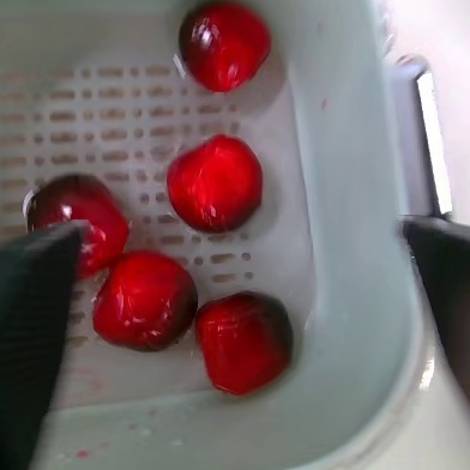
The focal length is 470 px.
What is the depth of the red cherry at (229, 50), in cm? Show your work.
Actual size ≈ 3.1 cm
Edge pixels: (191, 12), (254, 75)
Size in pixels = √((254 - 191)² + (75 - 12)²) = 89 px
Distance = focal length · actual size / size in pixels = 470 · 3.1 / 89 = 16.4 cm
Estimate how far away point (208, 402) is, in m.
0.167
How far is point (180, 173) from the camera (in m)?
0.166
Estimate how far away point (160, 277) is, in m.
0.159
